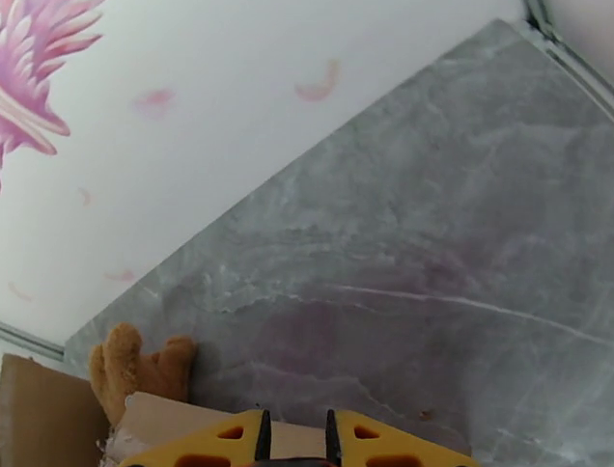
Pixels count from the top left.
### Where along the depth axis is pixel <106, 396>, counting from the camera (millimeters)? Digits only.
434

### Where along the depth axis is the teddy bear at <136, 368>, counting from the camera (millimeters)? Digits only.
439

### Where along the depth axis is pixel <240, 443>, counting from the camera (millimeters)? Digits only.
73

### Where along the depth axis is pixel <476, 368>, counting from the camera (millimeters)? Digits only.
302

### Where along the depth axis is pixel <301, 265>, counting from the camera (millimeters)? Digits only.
475

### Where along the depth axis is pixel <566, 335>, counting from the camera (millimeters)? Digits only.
264

